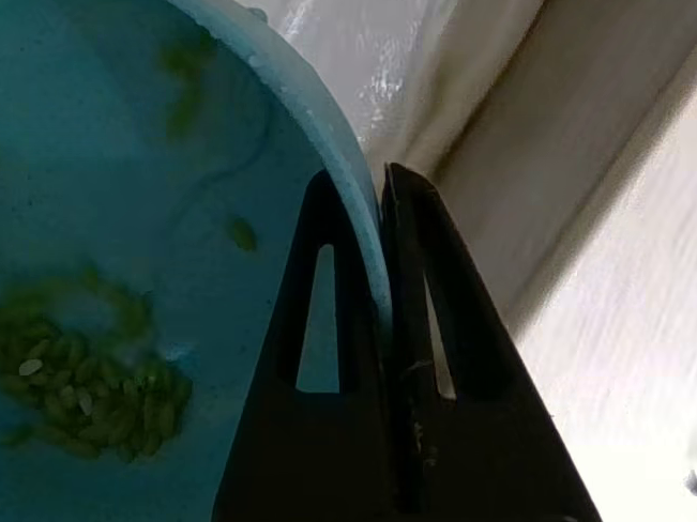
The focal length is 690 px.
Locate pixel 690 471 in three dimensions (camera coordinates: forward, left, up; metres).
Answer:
(0.298, -0.141, -0.087)

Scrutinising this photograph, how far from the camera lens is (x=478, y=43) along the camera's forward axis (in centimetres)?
44.0

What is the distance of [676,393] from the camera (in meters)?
0.287

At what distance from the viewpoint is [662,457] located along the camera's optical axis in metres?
0.297

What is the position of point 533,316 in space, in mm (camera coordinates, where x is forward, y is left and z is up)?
(282, -73, -22)

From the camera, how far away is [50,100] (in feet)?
0.446

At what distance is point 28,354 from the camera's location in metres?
0.153

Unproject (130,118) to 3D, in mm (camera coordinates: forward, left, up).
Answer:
(142, 47, 30)

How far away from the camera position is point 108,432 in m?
0.153

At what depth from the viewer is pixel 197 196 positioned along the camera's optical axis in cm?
15.1

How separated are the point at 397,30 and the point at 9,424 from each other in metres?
0.361

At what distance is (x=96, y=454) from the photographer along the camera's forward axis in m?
0.152

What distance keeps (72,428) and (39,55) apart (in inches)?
3.19

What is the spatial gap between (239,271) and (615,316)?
0.181m

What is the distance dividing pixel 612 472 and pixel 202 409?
0.686 ft

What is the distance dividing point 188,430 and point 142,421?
0.035ft

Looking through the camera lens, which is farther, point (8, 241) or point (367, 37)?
point (367, 37)

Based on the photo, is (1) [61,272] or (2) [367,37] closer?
(1) [61,272]

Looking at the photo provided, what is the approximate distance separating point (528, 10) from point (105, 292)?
366 millimetres

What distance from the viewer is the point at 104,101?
0.139 metres
